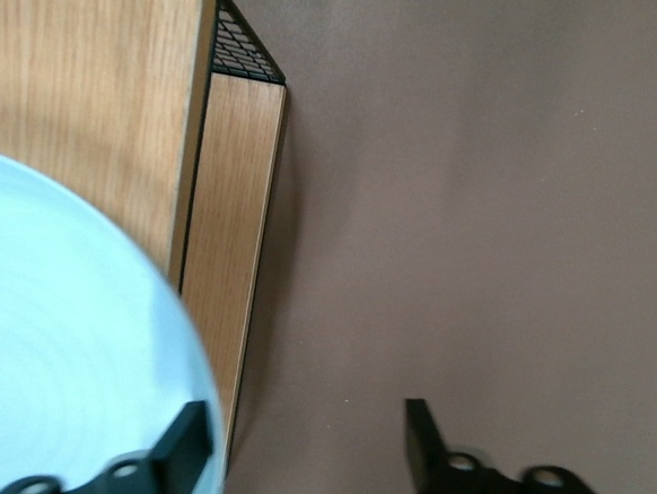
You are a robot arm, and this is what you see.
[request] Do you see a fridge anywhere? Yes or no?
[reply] No.
